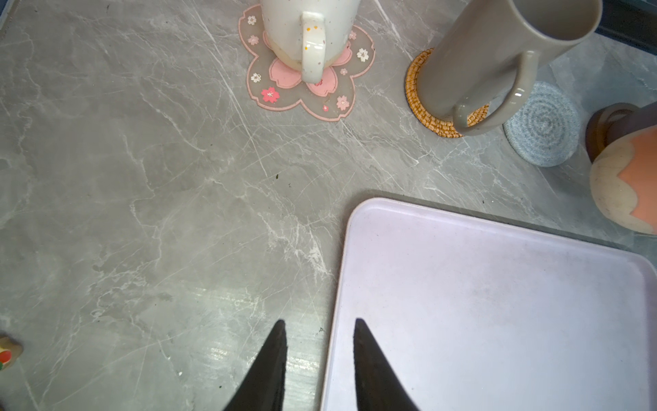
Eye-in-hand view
**Question:** From where this photo was taken, how far away is the spot at pixel column 593, row 22? A rough figure will do.
**Answer:** About 16 centimeters.

**Question:** How far into the scene is the spot at pixel column 186, row 154, counting from the camera? A rough figure will do.
**Answer:** About 23 centimeters.

**Question:** Find the distance between the spot at pixel column 187, row 239 and the camera. A rough figure will do.
**Answer:** About 22 centimeters.

**Question:** How far off is the spot at pixel column 467, row 333 from whoever took this picture? A rough figure will do.
**Answer:** About 24 centimeters.

**Question:** The spot at pixel column 331, row 143: more than 20 centimeters from the lens or not?
**Answer:** Yes.

**Question:** Find the distance between the spot at pixel column 194, row 196 and the camera. A rough figure will do.
**Answer:** About 23 centimeters.

